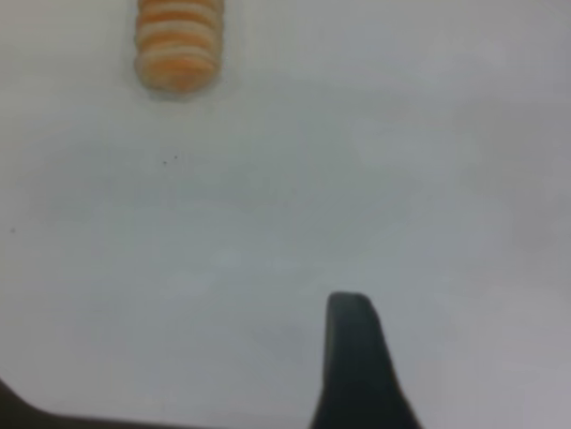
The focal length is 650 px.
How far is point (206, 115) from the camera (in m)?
0.480
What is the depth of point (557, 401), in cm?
40.4
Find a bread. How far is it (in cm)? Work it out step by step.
Position in the image: (180, 9)
Edge pixels: (138, 7), (223, 9)
Span in the image = sqrt((223 - 138)^2 + (9 - 7)^2) = 85 px
Real span: about 6.4 cm
Distance from the camera = focal length * real span / span in the image = 650 * 6.4 / 85 = 48.9 cm
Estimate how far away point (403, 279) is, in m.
0.433
